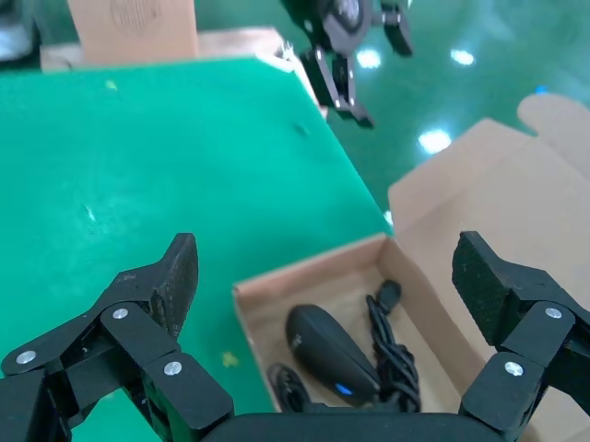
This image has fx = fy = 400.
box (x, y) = [305, 267]
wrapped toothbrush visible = false
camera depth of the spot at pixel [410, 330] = 43.5 cm
